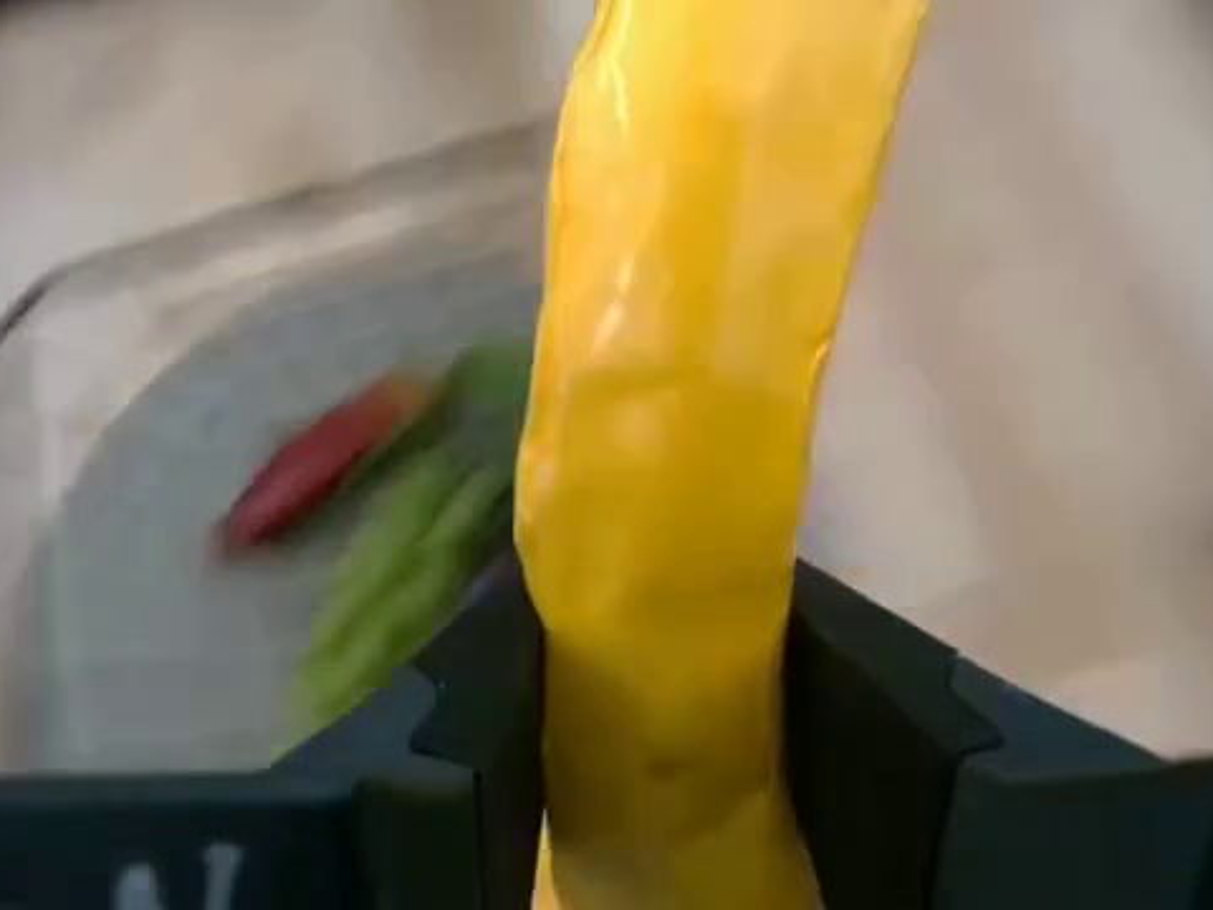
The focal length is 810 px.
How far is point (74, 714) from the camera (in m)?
0.373
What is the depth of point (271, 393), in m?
0.408
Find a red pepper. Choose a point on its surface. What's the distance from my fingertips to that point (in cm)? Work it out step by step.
Where the fingertips would meet: pixel (672, 590), depth ~ 10.9 cm
Red pepper: pixel (299, 479), depth ~ 36.1 cm
Forward = object depth - fingertip depth = 36.1 - 10.9 = 25.2 cm
Right of the fingertips ~ -14.1 cm
Down from the fingertips ~ -0.6 cm
Total distance = sqrt(forward**2 + right**2 + down**2) = sqrt(25.2**2 + (-14.1)**2 + (-0.6)**2) = 28.9 cm
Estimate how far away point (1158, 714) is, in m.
0.332
